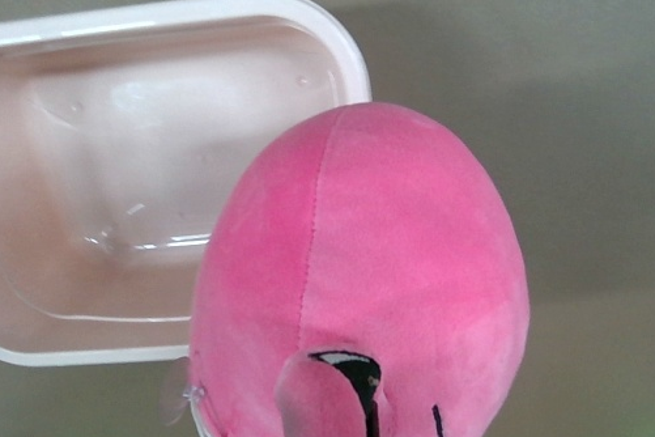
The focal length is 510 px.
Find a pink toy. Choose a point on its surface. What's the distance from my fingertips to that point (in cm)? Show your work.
Where the fingertips would meet: at (338, 427), depth ≈ 16.4 cm
Pink toy: at (364, 247), depth ≈ 18.0 cm
Forward = object depth - fingertip depth = 18.0 - 16.4 = 1.6 cm
Right of the fingertips ≈ 0.8 cm
Down from the fingertips ≈ -5.8 cm
Total distance = √(forward² + right² + down²) = √(1.6² + 0.8² + (-5.8)²) = 6.1 cm
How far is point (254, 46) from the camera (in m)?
0.416
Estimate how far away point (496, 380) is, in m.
0.190
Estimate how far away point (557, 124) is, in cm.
44.1
